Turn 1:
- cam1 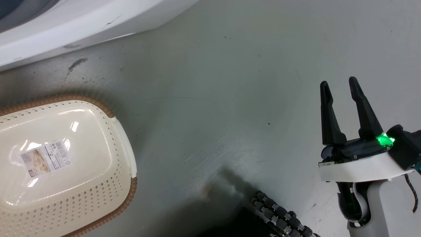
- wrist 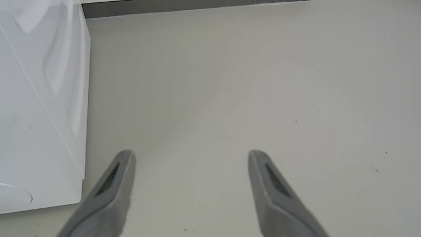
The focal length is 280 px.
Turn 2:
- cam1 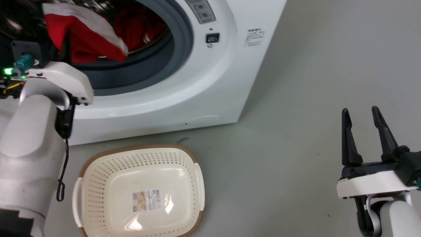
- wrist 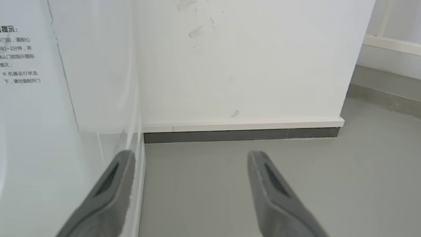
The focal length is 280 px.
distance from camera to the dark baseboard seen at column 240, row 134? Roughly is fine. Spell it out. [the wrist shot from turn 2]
one thousand five millimetres
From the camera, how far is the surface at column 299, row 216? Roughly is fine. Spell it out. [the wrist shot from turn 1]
eighty-one millimetres
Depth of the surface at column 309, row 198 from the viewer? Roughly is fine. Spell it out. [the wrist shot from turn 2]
seven hundred eighty-two millimetres
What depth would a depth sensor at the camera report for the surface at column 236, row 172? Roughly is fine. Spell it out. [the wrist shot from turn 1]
five hundred thirty millimetres
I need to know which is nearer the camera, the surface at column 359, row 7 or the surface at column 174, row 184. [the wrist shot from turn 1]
the surface at column 174, row 184
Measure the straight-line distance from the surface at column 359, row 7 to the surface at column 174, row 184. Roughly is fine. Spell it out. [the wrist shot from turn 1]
eight hundred twenty-nine millimetres
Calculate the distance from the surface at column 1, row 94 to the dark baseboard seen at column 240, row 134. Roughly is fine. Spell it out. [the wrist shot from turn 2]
eight hundred twenty-eight millimetres
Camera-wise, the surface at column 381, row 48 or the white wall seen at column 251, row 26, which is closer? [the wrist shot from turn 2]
the white wall seen at column 251, row 26
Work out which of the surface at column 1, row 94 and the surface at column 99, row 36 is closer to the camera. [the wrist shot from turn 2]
the surface at column 1, row 94
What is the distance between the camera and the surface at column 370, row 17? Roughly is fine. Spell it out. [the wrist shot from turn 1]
nine hundred eighteen millimetres
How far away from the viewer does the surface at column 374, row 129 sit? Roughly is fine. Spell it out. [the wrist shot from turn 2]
one thousand one hundred fourteen millimetres
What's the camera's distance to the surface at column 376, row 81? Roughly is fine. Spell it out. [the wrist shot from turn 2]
one thousand three hundred eighty-six millimetres
